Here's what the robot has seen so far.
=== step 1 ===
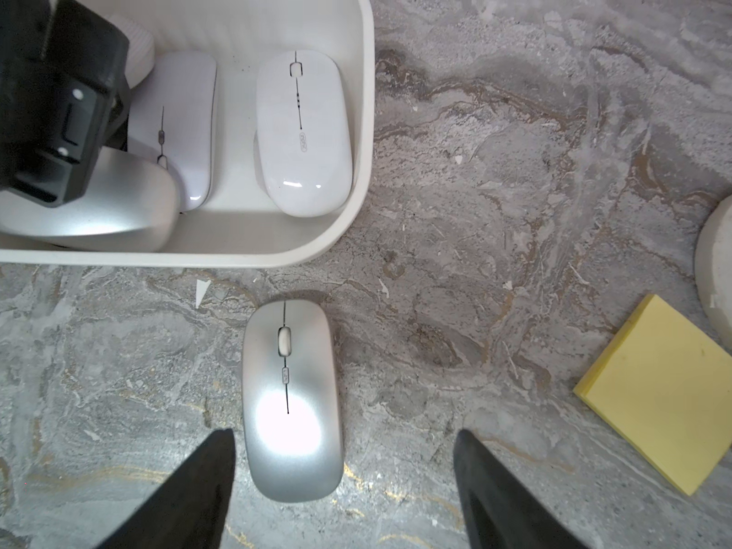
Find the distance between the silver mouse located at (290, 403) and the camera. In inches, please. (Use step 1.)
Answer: It's about 6.8 in away.
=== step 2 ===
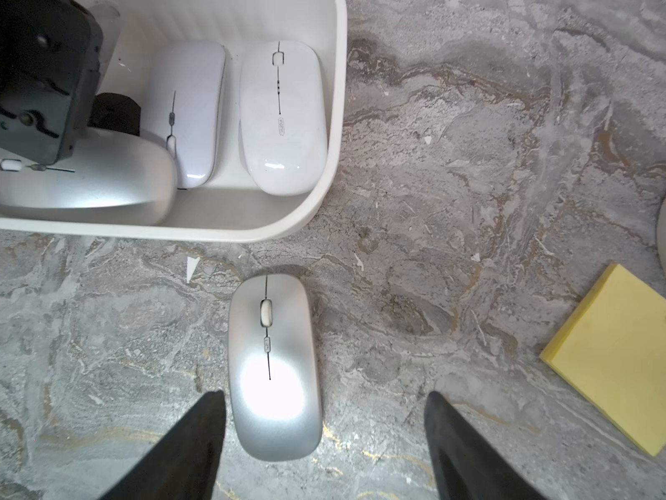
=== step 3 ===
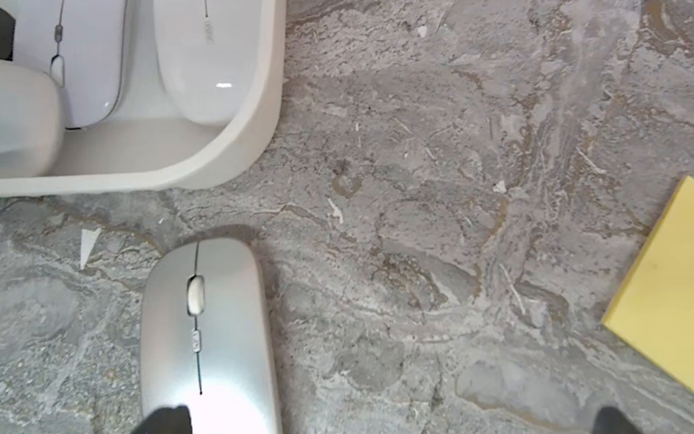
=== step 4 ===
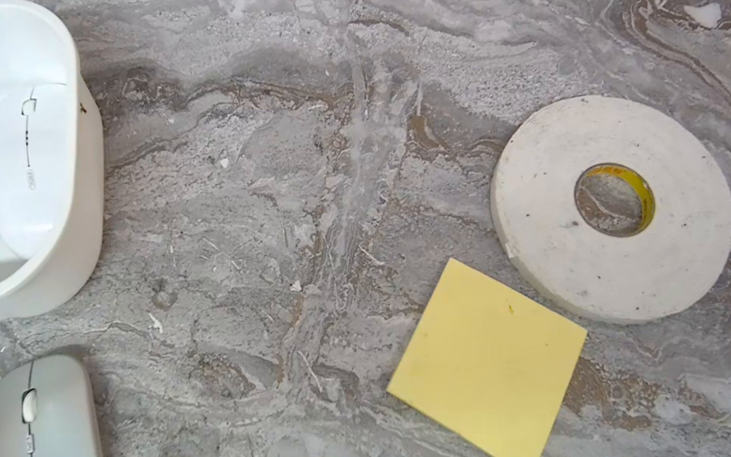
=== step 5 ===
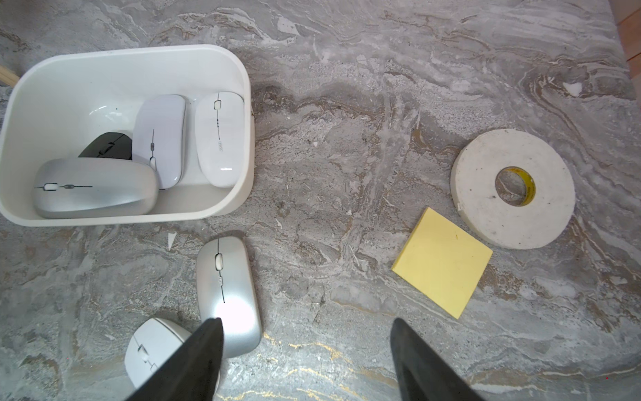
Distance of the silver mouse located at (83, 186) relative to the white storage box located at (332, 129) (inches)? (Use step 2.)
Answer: Best guess: 5.9 in.
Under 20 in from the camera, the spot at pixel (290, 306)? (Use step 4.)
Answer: Yes
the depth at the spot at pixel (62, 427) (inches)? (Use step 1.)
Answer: The depth is 7.5 in.
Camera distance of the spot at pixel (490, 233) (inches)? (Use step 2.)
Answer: The camera is 7.8 in from the spot at pixel (490, 233).
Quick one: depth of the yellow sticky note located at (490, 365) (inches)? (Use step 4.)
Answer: The yellow sticky note located at (490, 365) sits about 10.5 in away.
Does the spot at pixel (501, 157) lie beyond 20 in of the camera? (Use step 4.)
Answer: No
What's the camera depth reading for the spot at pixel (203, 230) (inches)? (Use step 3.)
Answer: 10.9 in.
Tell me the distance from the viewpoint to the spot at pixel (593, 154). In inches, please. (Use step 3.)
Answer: 9.9 in or so.
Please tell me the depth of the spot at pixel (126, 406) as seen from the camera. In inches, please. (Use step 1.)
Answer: Roughly 7.6 in.
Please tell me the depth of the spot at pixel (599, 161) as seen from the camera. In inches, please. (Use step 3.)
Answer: That's 9.9 in.
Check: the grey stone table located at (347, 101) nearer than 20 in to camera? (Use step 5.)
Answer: Yes
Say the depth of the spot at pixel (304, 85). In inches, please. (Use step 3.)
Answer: 11.0 in, roughly.
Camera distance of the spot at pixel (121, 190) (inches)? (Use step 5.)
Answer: The depth is 8.6 in.
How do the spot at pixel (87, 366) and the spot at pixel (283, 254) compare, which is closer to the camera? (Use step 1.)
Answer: The spot at pixel (283, 254) is closer to the camera.
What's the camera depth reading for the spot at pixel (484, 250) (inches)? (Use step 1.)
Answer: 8.3 in from the camera.
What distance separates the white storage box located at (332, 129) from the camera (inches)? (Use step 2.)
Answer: It's roughly 5.6 in from the lens.
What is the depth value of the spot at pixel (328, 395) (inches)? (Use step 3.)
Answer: Somewhere near 10.2 in.
